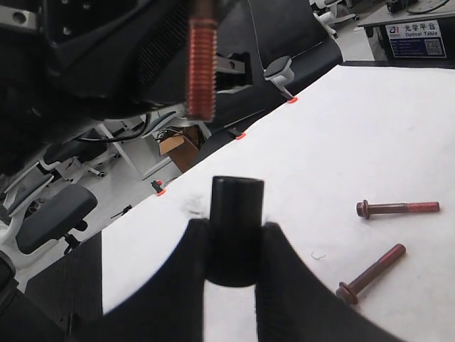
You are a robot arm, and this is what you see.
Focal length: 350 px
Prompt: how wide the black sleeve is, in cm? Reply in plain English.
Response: It measures about 1.6 cm.

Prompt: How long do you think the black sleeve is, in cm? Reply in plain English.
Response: Roughly 3.3 cm at its longest.

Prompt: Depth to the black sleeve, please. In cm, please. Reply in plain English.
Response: I'd say 10.8 cm.

